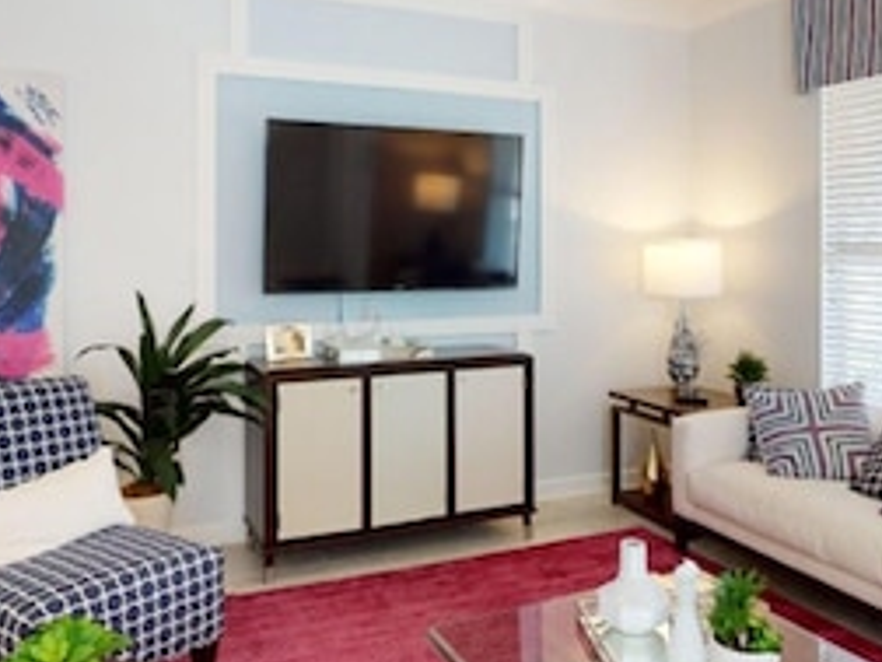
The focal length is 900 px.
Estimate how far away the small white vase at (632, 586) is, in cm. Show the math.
Endpoints: (632, 536), (632, 635)
Real size ≈ 24.7 cm
Size in pixels = 635 − 536 = 99 px
Distance = focal length × real size / size in pixels = 900 × 24.7 / 99 = 224.5 cm
